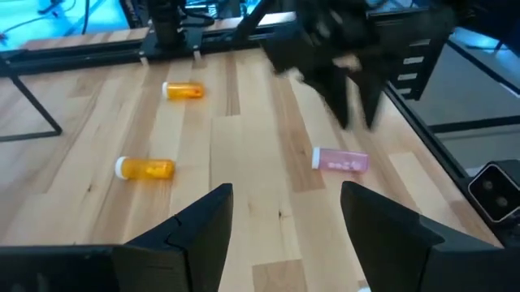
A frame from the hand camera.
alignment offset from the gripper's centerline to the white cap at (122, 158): 18.1 cm left, 6.4 cm down
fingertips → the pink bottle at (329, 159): 21.1 cm
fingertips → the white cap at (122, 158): 27.4 cm
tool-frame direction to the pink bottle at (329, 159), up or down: down
